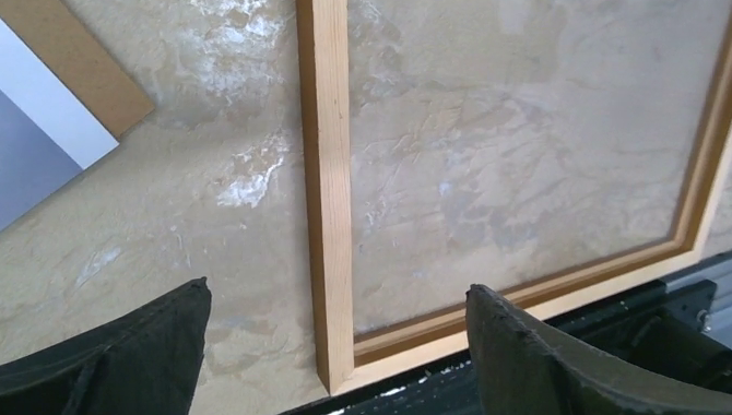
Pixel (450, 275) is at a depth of 11.6 inches.
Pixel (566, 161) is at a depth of 12.0 inches.
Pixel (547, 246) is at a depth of 12.8 inches.
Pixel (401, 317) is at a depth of 11.3 inches.
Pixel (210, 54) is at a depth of 7.4 inches.
